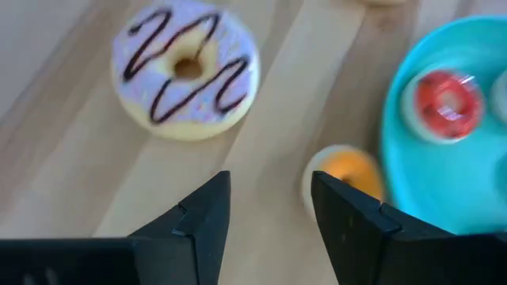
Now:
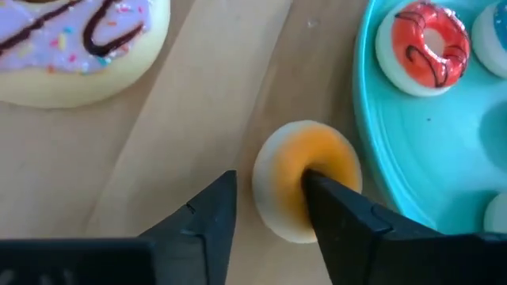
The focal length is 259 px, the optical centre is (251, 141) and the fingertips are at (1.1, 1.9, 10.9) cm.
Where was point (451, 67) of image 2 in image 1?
[461, 123]
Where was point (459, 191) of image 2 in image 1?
[468, 220]
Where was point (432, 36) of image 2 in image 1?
[447, 97]
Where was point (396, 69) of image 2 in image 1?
[417, 121]
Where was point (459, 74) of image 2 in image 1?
[469, 129]
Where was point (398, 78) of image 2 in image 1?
[418, 129]
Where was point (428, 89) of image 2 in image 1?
[442, 138]
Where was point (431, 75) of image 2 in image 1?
[444, 129]
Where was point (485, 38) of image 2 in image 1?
[499, 98]
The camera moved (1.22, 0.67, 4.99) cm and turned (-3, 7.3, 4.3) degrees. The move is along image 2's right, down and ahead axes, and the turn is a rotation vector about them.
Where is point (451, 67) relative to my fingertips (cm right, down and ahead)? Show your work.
Match in image 1: (461, 123)
Lens distortion: small
Corrected for the turn = (461, 123) rotated by (3, -7.3, -4.3) degrees = (410, 98)
Shift in x = 410 - 451 = -41 px
Pixels from centre = 410 - 251 = 159 px
Depth = (focal length * move right - pixels from centre * move ahead) / shift = (259 * 1.22 - 159 * 4.99) / (-41) = (315.98 - 793.41) / (-41) = -477.43 / (-41) = 11.6 cm
Right of the camera = (x - centre x) * depth / focal length = (451 - 251) * 11.6 / 259 = 9.0 cm
Down from the camera = (y - centre y) * depth / focal length = (67 - 141) * 11.6 / 259 = -3.3 cm
Offset = (right, down, depth) - fingertips = (9.0, -3.3, 11.6) - (1.1, 1.9, 10.9) = (7.9, -5.2, 0.7) cm
Between the fingers? no
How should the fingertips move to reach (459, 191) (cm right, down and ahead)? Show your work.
Match in image 1: (468, 220)
Lens distortion: small
Corrected for the turn = (468, 220) rotated by (3, -7.3, -4.3) degrees = (419, 185)
Shift in x = 419 - 459 = -40 px
Pixels from centre = 419 - 251 = 168 px
Depth = (focal length * move right - pixels from centre * move ahead) / shift = (259 * 1.22 - 168 * 4.99) / (-40) = (315.98 - 838.32) / (-40) = -522.34 / (-40) = 13.1 cm
Right of the camera ≈ 10.7 cm
Down from the camera ≈ 2.6 cm
Offset = (right, down, depth) - fingertips = (10.7, 2.6, 13.1) - (1.1, 1.9, 10.9) = (9.6, 0.7, 2.2) cm
Between the fingers? no
